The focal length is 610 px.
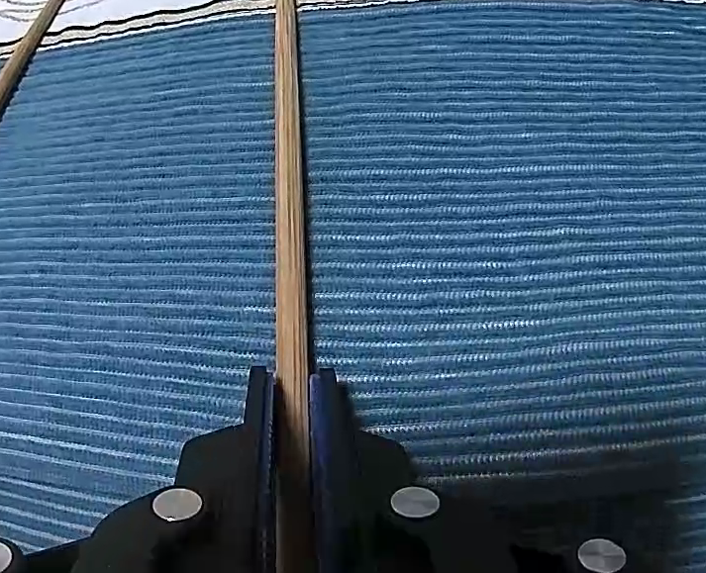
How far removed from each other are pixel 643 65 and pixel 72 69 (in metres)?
0.20

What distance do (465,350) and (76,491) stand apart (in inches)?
3.67

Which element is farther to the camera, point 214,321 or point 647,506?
point 214,321

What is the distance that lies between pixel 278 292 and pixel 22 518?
0.08 m

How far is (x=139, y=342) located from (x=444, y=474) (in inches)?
3.03

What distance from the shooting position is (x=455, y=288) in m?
0.14

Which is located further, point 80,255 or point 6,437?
point 80,255

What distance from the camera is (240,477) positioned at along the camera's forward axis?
0.282 ft

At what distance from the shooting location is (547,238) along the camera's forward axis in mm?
142

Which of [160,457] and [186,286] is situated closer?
[160,457]

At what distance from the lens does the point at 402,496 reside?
0.277 feet

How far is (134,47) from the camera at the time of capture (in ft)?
0.64

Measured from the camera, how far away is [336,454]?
9.5 centimetres

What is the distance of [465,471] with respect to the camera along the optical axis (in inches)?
4.73

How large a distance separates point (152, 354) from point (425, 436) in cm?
6.5

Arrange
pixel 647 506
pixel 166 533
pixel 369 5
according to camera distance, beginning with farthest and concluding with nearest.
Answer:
pixel 369 5 → pixel 647 506 → pixel 166 533

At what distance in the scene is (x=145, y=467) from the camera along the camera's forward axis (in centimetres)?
12.6

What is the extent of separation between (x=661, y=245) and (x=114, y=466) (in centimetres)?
14.0

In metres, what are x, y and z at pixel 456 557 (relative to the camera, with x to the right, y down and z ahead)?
(0.014, 0.035, 0.072)

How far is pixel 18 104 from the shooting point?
189mm

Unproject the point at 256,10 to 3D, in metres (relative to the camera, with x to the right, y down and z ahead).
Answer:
(-0.032, -0.096, 0.195)

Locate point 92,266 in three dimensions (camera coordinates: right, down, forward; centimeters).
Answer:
(-6.9, -0.5, 15.2)

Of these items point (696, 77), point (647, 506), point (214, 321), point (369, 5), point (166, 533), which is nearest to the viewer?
point (166, 533)
